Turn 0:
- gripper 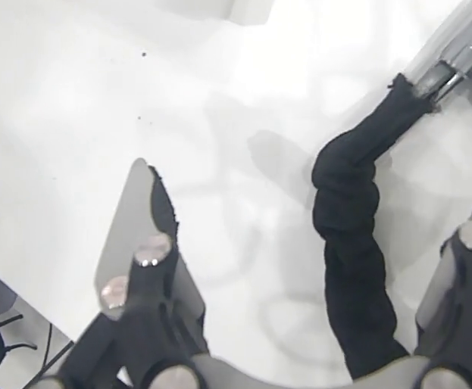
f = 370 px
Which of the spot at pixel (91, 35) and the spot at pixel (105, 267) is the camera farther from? spot at pixel (91, 35)
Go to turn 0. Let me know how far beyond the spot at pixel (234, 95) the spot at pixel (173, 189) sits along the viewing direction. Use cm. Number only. 3.6
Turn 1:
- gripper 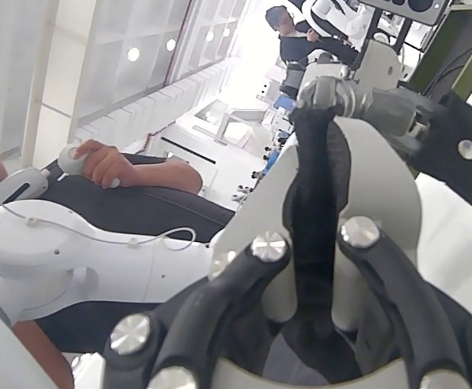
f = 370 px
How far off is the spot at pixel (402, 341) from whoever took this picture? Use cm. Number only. 6.5
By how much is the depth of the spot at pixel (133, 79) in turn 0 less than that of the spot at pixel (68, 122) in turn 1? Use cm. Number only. 461.6
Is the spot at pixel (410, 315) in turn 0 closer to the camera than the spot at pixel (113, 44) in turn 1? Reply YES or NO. YES
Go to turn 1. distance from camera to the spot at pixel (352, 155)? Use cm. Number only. 9.8
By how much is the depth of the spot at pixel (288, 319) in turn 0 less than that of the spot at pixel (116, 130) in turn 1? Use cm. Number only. 542.9
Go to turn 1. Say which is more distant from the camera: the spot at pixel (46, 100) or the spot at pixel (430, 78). spot at pixel (46, 100)
